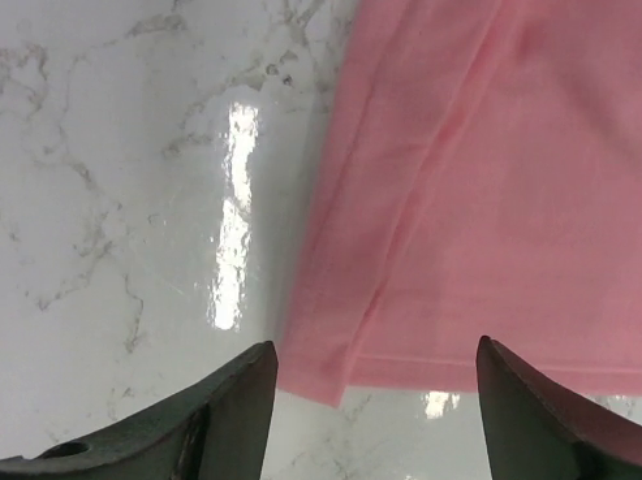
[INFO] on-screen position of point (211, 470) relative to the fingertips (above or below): below
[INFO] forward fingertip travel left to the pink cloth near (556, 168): 5.9 centimetres
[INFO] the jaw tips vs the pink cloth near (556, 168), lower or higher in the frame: lower
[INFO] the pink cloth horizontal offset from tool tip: right 6.1 centimetres
